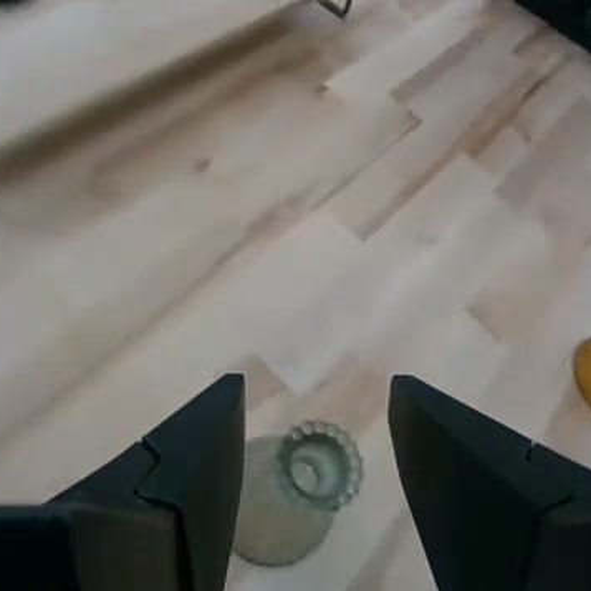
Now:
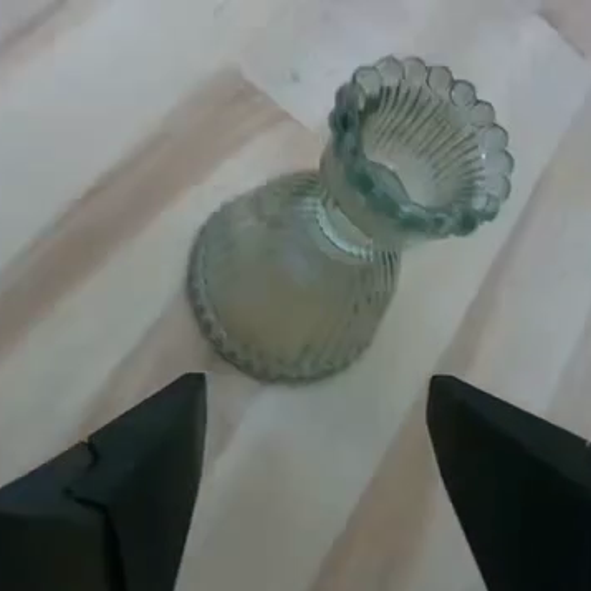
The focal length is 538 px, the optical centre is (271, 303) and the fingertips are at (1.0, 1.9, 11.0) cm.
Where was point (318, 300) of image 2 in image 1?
[286, 518]
